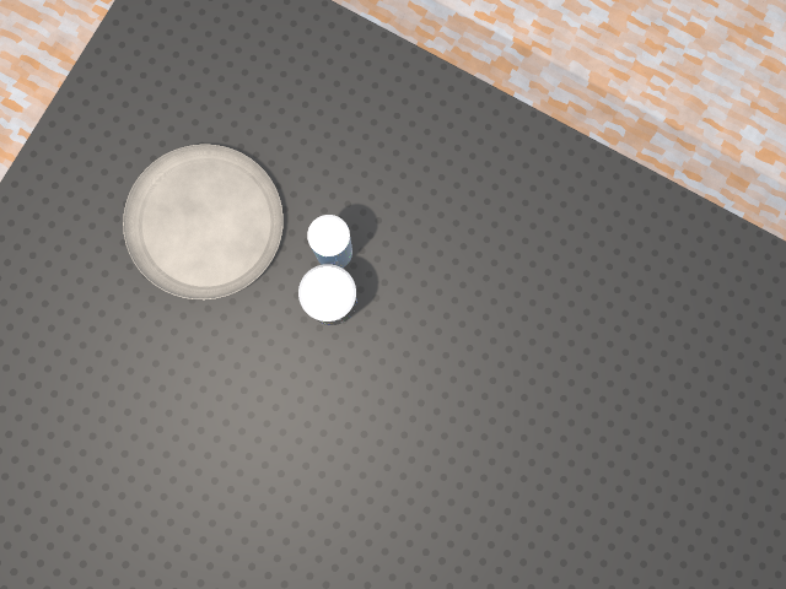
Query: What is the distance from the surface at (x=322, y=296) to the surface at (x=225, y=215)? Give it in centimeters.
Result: around 22.3 centimetres
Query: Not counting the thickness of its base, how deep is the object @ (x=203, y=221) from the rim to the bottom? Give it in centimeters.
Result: around 1.8 centimetres
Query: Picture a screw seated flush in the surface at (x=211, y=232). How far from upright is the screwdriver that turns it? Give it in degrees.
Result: around 0 degrees
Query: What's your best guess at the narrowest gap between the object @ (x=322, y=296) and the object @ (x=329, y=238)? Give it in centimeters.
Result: around 0.7 centimetres
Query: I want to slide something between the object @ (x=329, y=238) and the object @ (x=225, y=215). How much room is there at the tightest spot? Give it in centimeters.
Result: around 5.0 centimetres
